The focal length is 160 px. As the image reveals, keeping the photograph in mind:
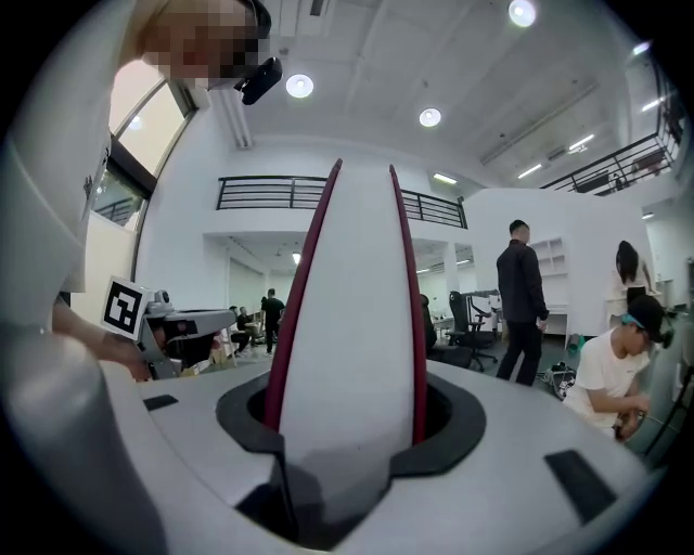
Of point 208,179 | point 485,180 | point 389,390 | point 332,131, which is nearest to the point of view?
point 389,390

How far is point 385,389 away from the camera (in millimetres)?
76

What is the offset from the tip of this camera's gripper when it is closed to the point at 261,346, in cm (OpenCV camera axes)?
(-258.2, 202.3, 418.1)

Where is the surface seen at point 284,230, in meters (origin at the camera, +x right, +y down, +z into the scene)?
(-1.165, -0.824, 2.770)

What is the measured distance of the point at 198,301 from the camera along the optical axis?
7.650 feet

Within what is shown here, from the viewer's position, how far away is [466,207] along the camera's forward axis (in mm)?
3834

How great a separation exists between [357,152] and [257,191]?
2.669 m

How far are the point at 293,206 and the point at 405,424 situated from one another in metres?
3.493

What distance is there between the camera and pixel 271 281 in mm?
6909

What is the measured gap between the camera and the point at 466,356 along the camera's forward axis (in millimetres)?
1400

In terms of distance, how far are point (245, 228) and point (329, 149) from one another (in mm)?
2826

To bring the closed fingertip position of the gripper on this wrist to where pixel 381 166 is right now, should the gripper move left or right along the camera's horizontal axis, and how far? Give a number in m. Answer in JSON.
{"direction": "right", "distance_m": 0.832}

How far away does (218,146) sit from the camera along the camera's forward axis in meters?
2.306

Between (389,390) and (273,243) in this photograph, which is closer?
(389,390)

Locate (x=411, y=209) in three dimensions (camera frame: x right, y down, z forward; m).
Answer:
(1.541, -1.656, 3.772)

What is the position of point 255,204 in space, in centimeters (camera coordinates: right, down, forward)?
(-191.3, -146.2, 290.6)

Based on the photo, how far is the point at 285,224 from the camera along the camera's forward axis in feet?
9.132

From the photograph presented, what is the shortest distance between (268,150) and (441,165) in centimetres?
489.1

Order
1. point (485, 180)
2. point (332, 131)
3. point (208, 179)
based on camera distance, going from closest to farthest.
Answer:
point (208, 179)
point (332, 131)
point (485, 180)

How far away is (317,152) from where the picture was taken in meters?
3.392

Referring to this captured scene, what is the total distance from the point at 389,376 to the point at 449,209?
533.6cm

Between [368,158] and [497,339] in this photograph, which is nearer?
[497,339]

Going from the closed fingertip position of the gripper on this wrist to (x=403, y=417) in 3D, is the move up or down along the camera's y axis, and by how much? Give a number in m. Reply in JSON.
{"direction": "down", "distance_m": 0.024}

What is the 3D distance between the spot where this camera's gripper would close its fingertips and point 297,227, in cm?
302.8

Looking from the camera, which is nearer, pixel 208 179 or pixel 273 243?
pixel 208 179

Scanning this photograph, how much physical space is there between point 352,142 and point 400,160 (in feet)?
4.832

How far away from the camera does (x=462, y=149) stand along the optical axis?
429.5 cm
